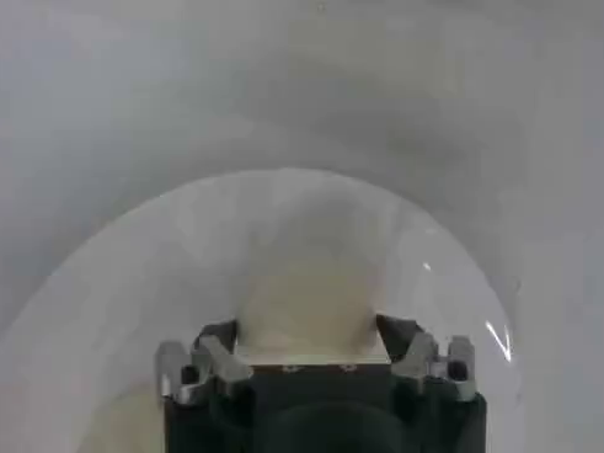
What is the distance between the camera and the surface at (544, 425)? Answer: Its depth is about 265mm.
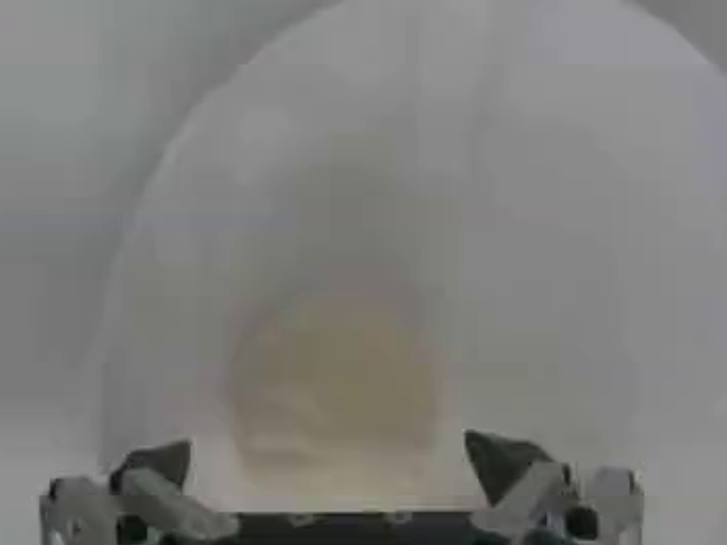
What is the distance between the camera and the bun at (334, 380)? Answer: Its depth is about 252mm.
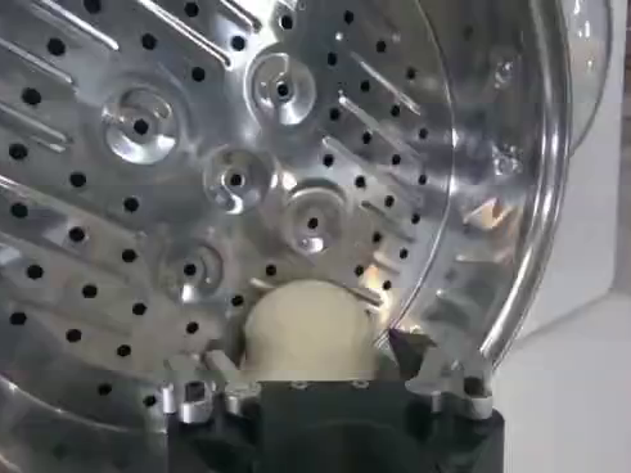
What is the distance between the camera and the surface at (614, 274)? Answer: Its depth is about 700mm.
